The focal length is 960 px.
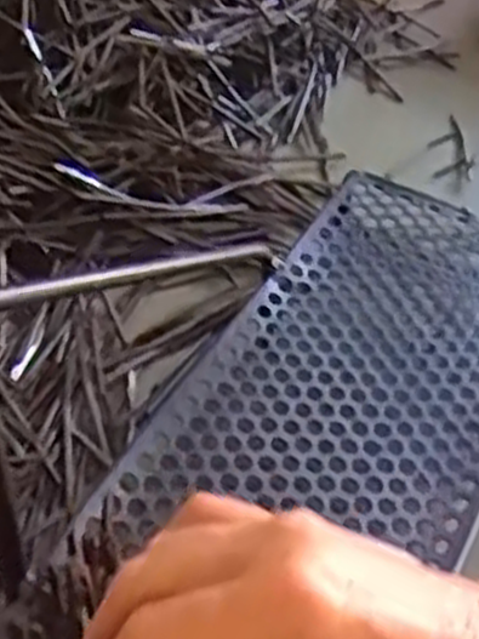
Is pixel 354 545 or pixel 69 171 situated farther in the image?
pixel 69 171

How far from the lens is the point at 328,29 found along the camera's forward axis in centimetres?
79.4

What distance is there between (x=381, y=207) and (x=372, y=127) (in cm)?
21.8

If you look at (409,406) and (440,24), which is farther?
(440,24)

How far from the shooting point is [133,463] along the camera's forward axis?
0.524m

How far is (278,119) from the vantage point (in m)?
0.750

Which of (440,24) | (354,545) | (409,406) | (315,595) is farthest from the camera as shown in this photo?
(440,24)

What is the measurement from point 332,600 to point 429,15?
74.0 cm

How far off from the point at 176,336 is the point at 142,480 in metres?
0.096

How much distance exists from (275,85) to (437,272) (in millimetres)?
279

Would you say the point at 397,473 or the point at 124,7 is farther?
the point at 124,7

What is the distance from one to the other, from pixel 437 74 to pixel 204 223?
30.9 centimetres

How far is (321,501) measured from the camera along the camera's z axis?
20.46 inches

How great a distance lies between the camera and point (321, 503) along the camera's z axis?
0.519 m

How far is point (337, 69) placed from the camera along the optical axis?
0.805 m

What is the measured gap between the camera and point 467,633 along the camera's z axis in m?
0.275

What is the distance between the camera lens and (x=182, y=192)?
0.661 m

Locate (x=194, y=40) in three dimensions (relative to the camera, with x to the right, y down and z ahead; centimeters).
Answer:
(-3.5, -21.7, 73.0)

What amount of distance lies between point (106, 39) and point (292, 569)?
0.534m

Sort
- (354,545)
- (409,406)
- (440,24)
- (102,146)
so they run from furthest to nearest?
1. (440,24)
2. (102,146)
3. (409,406)
4. (354,545)

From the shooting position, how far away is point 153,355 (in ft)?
1.877

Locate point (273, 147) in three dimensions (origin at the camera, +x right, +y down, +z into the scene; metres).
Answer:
(0.026, -0.132, 0.729)

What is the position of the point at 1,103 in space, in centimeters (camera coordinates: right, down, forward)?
(-17.0, -15.4, 67.7)
